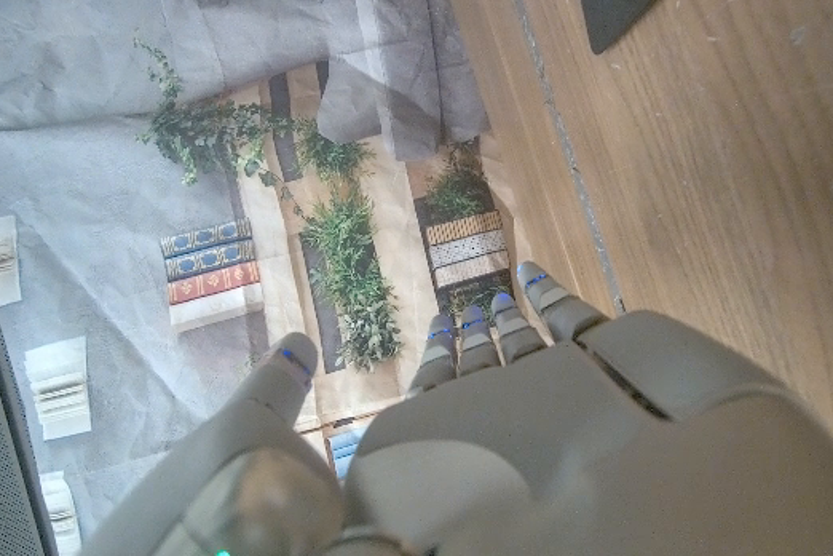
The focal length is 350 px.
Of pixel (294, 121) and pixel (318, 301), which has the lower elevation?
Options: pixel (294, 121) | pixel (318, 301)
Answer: pixel (294, 121)
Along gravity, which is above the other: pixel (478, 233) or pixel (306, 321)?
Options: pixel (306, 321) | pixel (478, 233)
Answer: pixel (306, 321)
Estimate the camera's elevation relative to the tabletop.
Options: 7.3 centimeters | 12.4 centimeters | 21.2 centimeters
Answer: 12.4 centimeters
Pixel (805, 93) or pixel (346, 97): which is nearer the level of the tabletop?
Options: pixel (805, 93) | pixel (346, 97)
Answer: pixel (805, 93)
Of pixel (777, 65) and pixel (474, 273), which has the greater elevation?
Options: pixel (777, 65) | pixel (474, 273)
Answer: pixel (474, 273)
